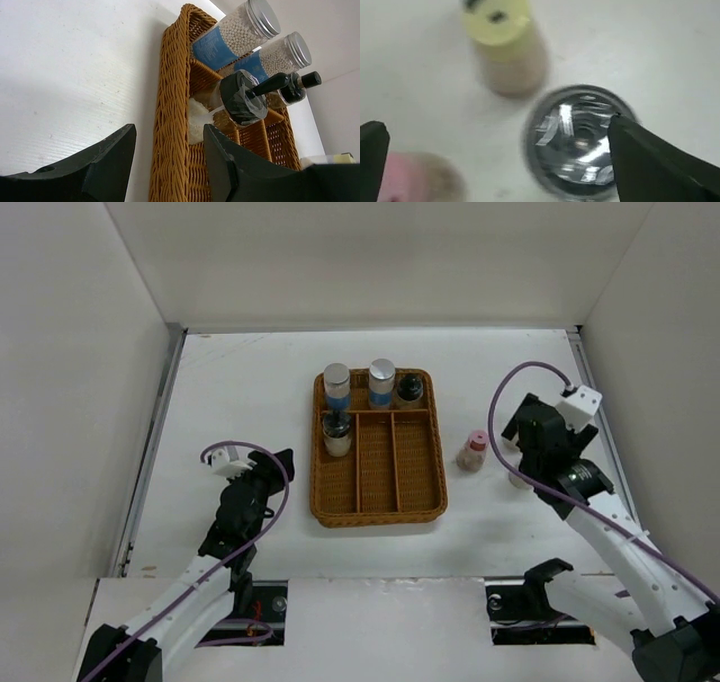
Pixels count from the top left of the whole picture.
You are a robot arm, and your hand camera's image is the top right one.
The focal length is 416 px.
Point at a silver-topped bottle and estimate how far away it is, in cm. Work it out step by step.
Location: (577, 143)
Opposite edges: (558, 198), (593, 86)
Span in the image = sqrt((593 - 558)^2 + (198 - 86)^2) = 117 px
True span ≈ 6.1 cm
Depth = focal length * true span / span in the image = 416 * 6.1 / 117 = 21.7 cm
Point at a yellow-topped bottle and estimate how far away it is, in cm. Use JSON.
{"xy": [503, 35], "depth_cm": 26.6}
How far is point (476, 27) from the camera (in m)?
0.270
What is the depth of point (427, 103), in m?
0.372
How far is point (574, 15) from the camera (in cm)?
37.9
